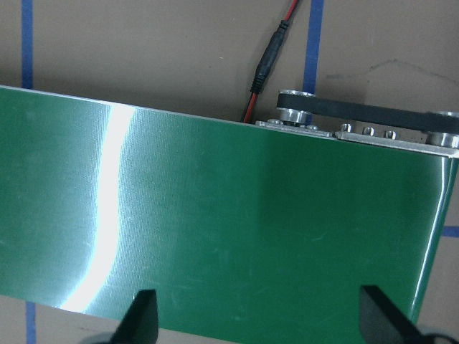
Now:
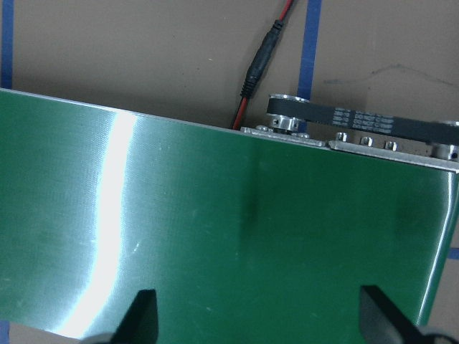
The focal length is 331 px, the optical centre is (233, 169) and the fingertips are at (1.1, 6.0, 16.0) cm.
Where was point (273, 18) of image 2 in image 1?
[279, 18]
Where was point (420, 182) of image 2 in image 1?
[417, 166]
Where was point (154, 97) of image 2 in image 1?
[168, 93]
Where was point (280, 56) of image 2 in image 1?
[286, 53]
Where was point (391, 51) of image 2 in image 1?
[388, 47]
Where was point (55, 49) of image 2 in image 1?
[73, 51]
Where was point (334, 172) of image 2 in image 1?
[340, 159]
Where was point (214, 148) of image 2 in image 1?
[229, 140]
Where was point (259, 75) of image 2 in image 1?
[267, 72]
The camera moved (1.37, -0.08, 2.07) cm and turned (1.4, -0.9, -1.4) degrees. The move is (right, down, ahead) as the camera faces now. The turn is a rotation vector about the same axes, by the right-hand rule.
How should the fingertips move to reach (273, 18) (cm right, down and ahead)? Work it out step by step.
In image 1: (279, 18)
Lens distortion: small
Corrected for the turn = (279, 18) rotated by (-1.4, 0.9, 1.4) degrees = (287, 29)
Disparity in x = 287 - 273 = 14 px
Pixels from centre = 287 - 233 = 54 px
Depth = (focal length · move right - pixels from centre · move ahead) / disparity = (331 · 1.37 - 54 · 2.07) / 14 = (453.47 - 111.78) / 14 = 341.69 / 14 = 24.4 cm
Right of the camera = (x - centre x) · depth / focal length = (273 - 233) · 24.4 / 331 = 2.9 cm
Down from the camera = (y - centre y) · depth / focal length = (18 - 169) · 24.4 / 331 = -11.1 cm
From the fingertips = (right, down, depth) - fingertips = (2.9, -11.1, 24.4) - (1.1, 6.0, 16.0) = (1.8, -17.1, 8.4) cm
Is that point where the fingertips would close? no
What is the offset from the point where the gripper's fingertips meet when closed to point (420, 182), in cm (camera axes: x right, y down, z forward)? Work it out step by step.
In image 1: (417, 166)
Lens distortion: small
Corrected for the turn = (417, 166) rotated by (-1.4, 0.9, 1.4) degrees = (424, 179)
Disparity in x = 424 - 420 = 4 px, too small to triangulate
Estimated depth ≈ 18.4 cm
Right of the camera = (x - centre x) · depth / focal length = (420 - 233) · 18.4 / 331 = 10.4 cm
Down from the camera = (y - centre y) · depth / focal length = (182 - 169) · 18.4 / 331 = 0.7 cm
From the fingertips = (right, down, depth) - fingertips = (10.4, 0.7, 18.4) - (1.1, 6.0, 16.0) = (9.3, -5.3, 2.4) cm
Is that point where the fingertips would close? no
